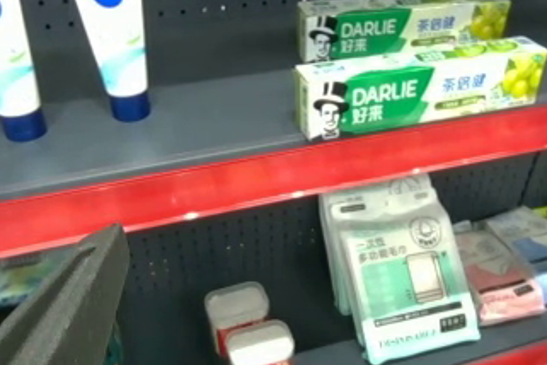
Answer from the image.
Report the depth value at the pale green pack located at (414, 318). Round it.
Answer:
Roughly 0.82 metres from the viewpoint.
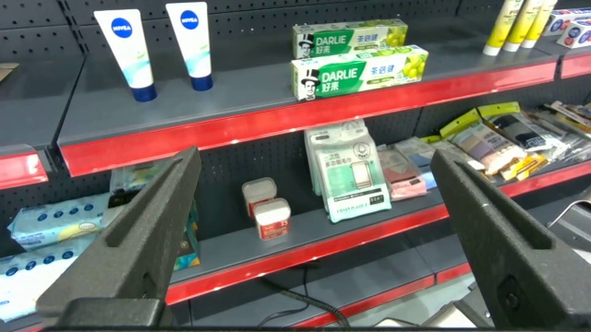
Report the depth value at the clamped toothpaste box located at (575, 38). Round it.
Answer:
Roughly 0.62 metres from the viewpoint.
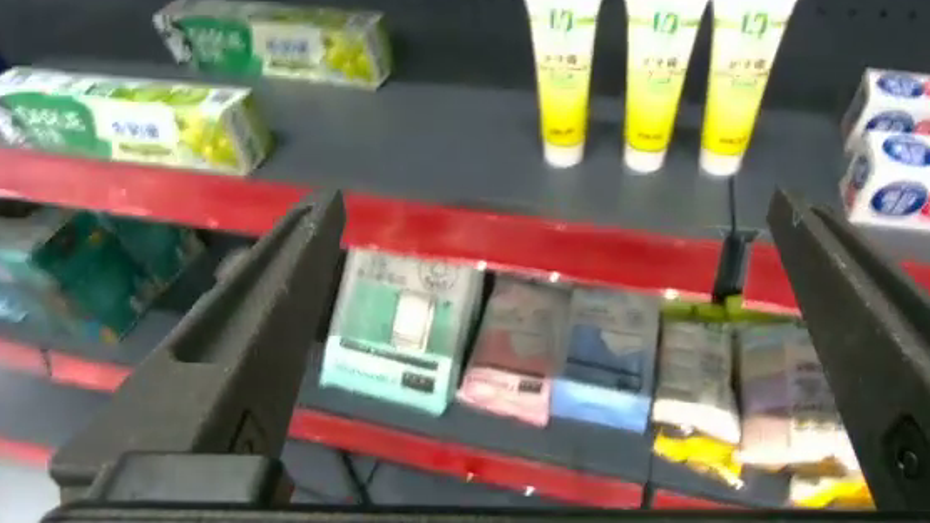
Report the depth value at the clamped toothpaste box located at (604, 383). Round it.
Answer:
Roughly 0.67 metres from the viewpoint.
